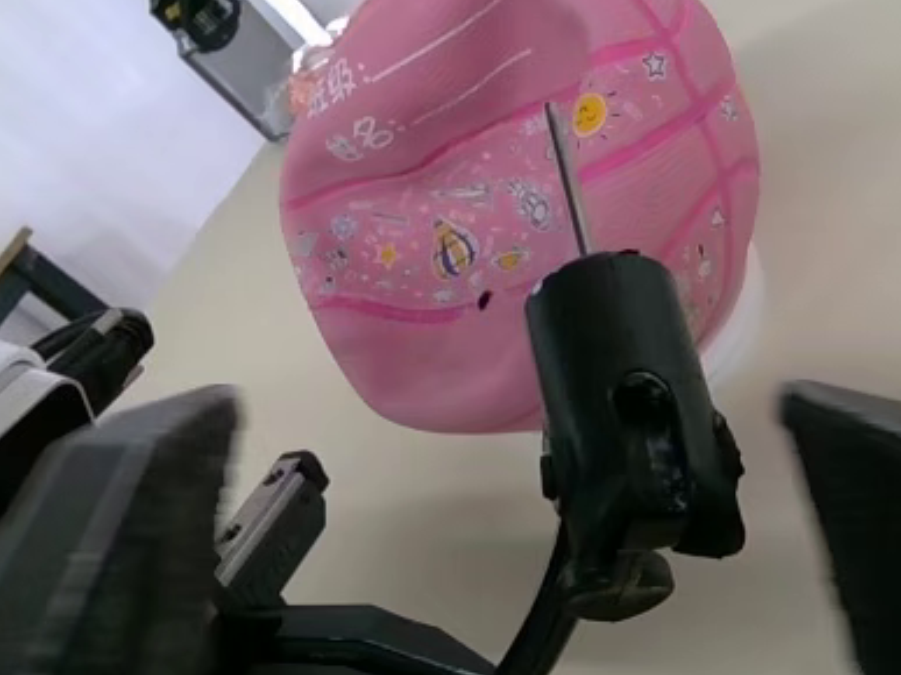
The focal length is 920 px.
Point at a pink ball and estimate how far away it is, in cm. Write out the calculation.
Position in the image: (422, 199)
Edge pixels: (300, 276), (732, 69)
Apparent size = sqrt((732 - 300)^2 + (276 - 69)^2) = 479 px
Physical size: about 16.2 cm
Distance from the camera = focal length * physical size / apparent size = 920 * 16.2 / 479 = 31.1 cm
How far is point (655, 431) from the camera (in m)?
0.101
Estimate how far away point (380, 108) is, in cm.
31.2
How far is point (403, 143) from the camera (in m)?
0.317
